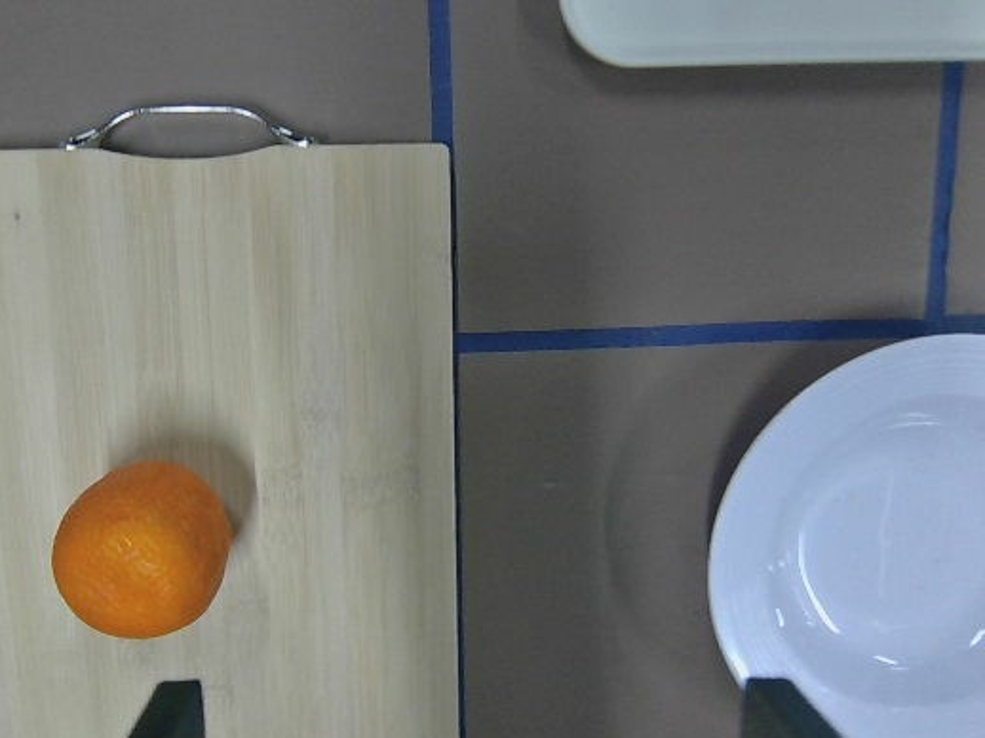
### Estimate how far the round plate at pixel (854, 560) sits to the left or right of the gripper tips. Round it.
20 centimetres to the right

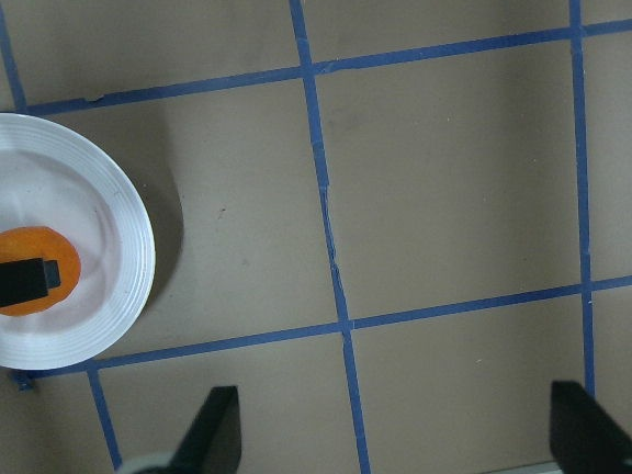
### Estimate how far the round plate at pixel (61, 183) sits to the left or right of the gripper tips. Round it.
26 centimetres to the left

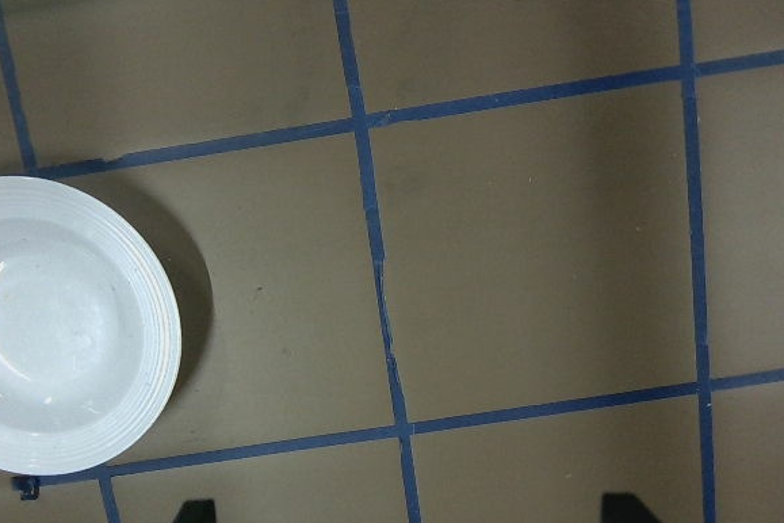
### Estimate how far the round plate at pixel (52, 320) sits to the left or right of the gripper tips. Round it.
25 centimetres to the left

